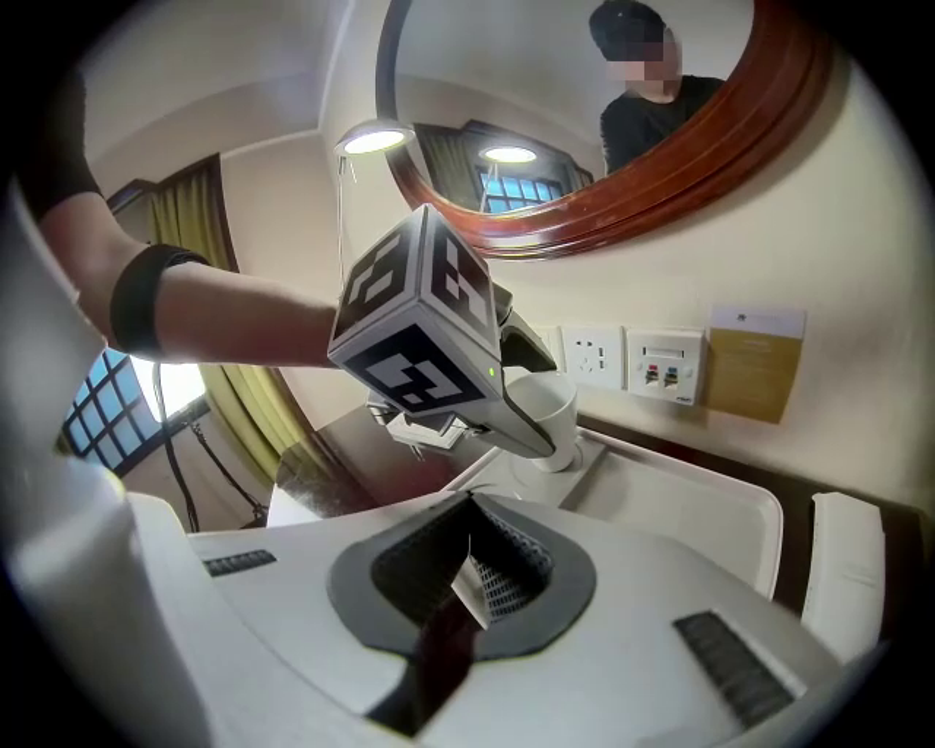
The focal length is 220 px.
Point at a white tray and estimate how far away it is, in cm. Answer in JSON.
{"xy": [661, 500], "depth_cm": 15.7}
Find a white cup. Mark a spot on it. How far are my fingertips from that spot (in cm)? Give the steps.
Where the fingertips would meet: at (456, 481), depth: about 10.7 cm
White cup: at (547, 396), depth: about 23.4 cm
Ahead = object depth - fingertip depth = 23.4 - 10.7 = 12.7 cm
Right of the fingertips: about 9.2 cm
Down from the fingertips: about -3.3 cm
Total distance = sqrt(ahead^2 + right^2 + down^2) = sqrt(12.7^2 + 9.2^2 + (-3.3)^2) = 16.0 cm
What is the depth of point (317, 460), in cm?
43.7
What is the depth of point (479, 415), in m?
0.135
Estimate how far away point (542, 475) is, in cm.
23.4
